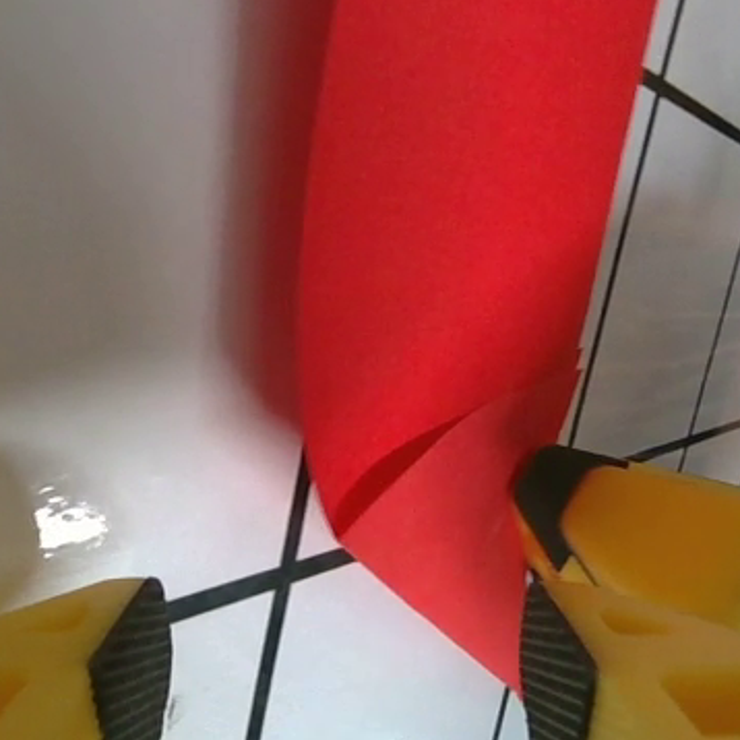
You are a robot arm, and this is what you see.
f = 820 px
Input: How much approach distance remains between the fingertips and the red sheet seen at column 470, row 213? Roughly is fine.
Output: About 6 centimeters along the axis.
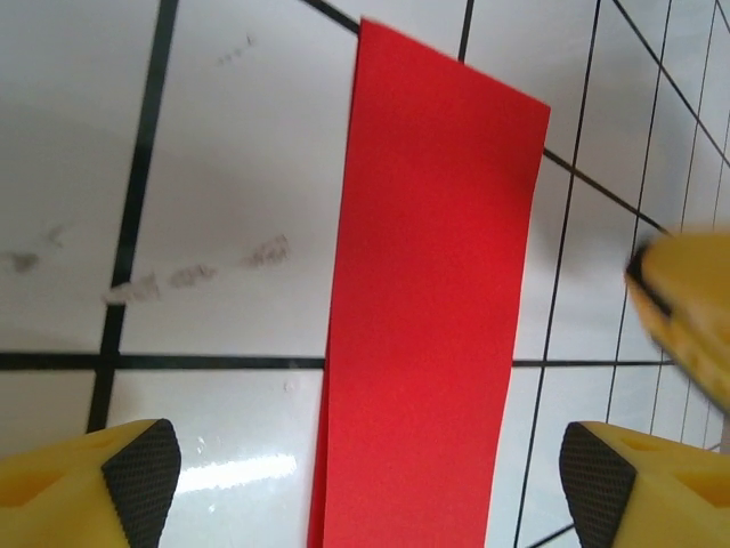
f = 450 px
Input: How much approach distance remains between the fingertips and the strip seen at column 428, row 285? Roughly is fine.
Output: About 8 centimeters along the axis.
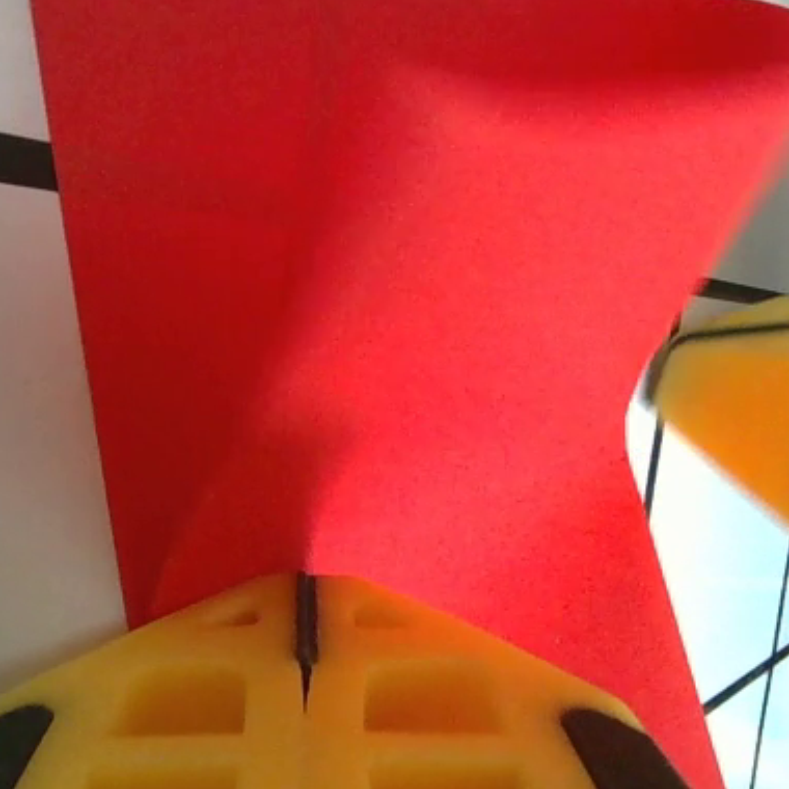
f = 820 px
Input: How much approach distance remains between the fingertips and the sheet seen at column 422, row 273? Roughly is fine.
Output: About 2 centimeters along the axis.
